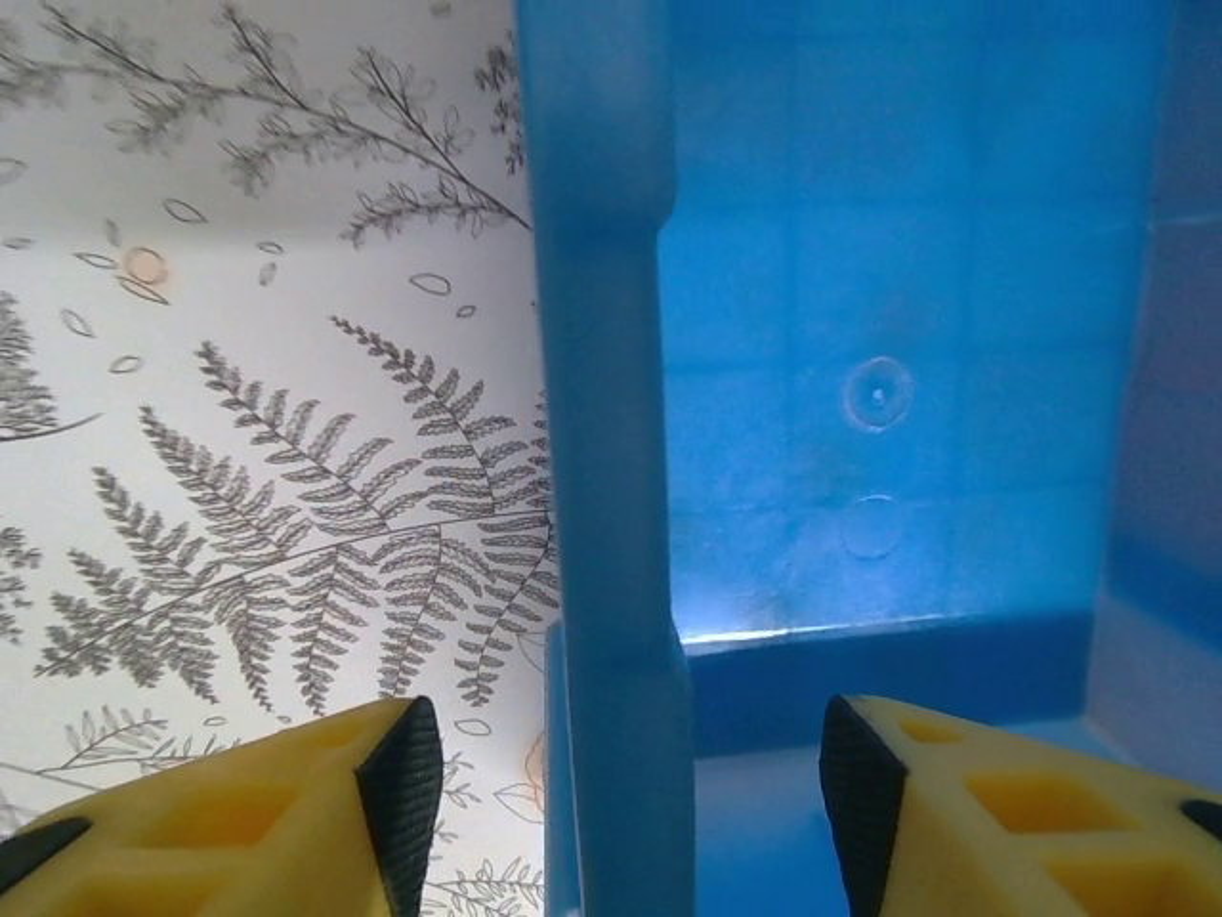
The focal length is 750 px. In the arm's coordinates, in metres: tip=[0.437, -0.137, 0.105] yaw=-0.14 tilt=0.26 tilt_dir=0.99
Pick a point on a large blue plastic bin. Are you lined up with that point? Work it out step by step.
Large blue plastic bin: pixel (881, 256)
Spot straight below the gripper: (587, 530)
Error right in the image ≈ 0.066 m
Error up in the image ≈ 0.062 m
Image right, in the arm's axes = (cos(yaw), sin(yaw)) = (cos(-0.14), sin(-0.14)) = (0.990, -0.140)
Image up, in the arm's axes = (-sin(yaw), cos(yaw)) = (0.140, 0.990)
Move = error right * image right + error up * image up = 0.066 * (0.990, -0.140) + 0.062 * (0.140, 0.990) = (0.074, 0.052) m
Target = tip + move = (0.437, -0.137) + (0.074, 0.052) = (0.511, -0.085) m
Length of the move = sqrt(0.074^2 + 0.052^2) = 0.090 m
Lined up (within 0.02 m)? 0.090 >= 0.02, so no
